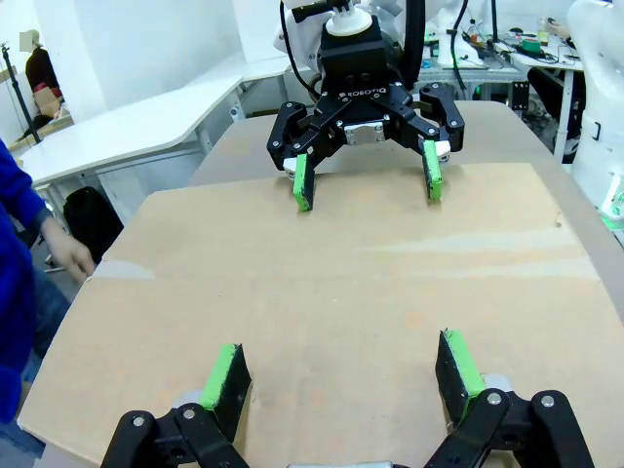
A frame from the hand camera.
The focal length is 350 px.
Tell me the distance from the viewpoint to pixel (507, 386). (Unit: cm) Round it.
9 cm
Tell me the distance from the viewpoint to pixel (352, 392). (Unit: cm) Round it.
13 cm
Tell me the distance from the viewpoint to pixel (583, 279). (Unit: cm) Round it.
15 cm
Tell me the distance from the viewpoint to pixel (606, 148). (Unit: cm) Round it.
45 cm
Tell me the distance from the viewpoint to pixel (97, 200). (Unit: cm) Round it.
153 cm
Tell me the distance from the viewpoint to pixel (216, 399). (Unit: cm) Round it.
10 cm
